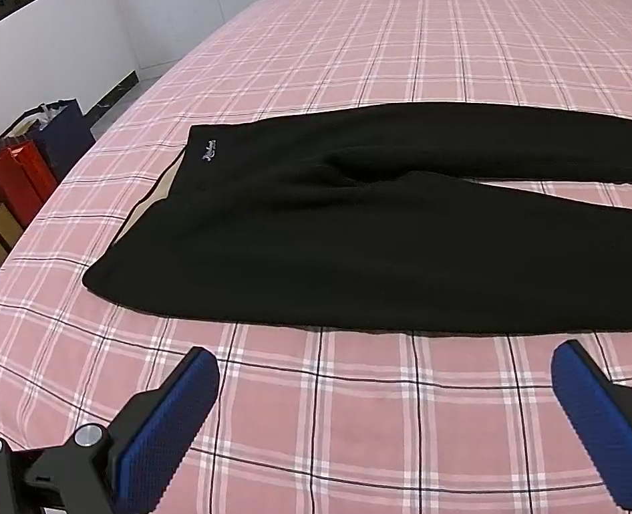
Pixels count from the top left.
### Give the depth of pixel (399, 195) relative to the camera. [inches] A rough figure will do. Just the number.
19

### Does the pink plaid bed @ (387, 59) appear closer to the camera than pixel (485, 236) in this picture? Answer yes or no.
No

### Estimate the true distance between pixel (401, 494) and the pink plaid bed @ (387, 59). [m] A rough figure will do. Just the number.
0.77

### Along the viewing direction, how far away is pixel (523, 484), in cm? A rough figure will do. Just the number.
27

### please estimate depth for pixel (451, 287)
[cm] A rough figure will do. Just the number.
39

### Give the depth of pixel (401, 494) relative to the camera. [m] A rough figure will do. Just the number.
0.29

